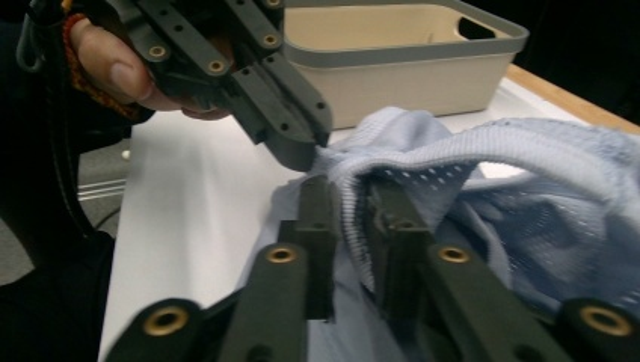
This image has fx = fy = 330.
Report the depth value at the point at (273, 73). 12.7 cm
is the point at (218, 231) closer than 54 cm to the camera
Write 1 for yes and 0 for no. 1
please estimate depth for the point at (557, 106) 45.1 cm
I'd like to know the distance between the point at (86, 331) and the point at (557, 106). 61.0 cm
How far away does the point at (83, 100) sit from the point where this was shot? 24.2 cm
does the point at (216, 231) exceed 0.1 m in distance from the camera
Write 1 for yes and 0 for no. 1
